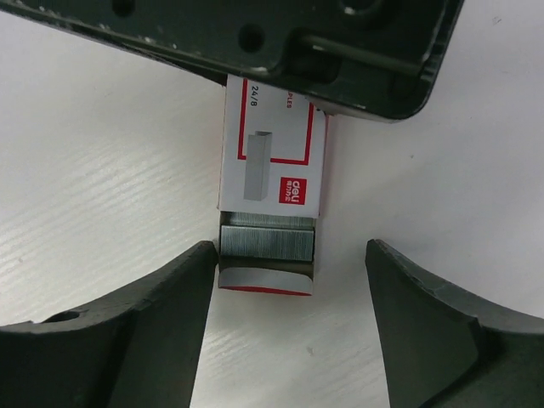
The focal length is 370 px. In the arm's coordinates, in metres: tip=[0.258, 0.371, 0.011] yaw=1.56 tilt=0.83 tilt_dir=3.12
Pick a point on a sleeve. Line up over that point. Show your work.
Sleeve: at (274, 162)
Spot straight below the gripper: (289, 246)
Offset right in the image ≈ -0.004 m
Offset up in the image ≈ 0.034 m
Image right, in the arm's axes = (cos(yaw), sin(yaw)) = (cos(1.56), sin(1.56)) = (0.011, 1.000)
Image up, in the arm's axes = (-sin(yaw), cos(yaw)) = (-1.000, 0.011)
Move = offset right * image right + offset up * image up = -0.004 * (0.011, 1.000) + 0.034 * (-1.000, 0.011) = (-0.034, -0.004) m
New position = tip + move = (0.258, 0.371) + (-0.034, -0.004) = (0.224, 0.367) m
Distance to move = sqrt((-0.034)^2 + (-0.004)^2) = 0.034 m
Lined up before the move (within 0.02 m)? 0.034 >= 0.02, so no
